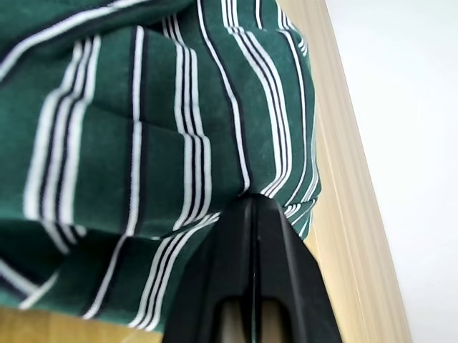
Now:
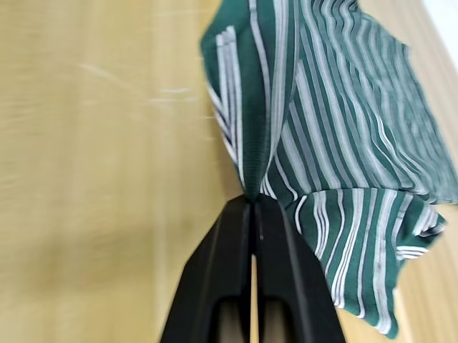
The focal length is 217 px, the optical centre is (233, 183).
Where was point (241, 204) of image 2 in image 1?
on the gripper
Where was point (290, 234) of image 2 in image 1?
on the gripper
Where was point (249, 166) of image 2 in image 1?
moved
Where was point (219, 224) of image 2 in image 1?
on the gripper
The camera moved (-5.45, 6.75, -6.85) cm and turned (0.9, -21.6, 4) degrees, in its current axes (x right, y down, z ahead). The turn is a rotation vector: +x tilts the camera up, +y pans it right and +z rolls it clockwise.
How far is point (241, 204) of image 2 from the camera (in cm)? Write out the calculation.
In image 1: it moves with the camera, so can't triangulate
Depth by eye: about 8.0 cm
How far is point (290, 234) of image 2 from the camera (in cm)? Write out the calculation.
In image 1: it moves with the camera, so can't triangulate
Depth by eye: about 6.7 cm
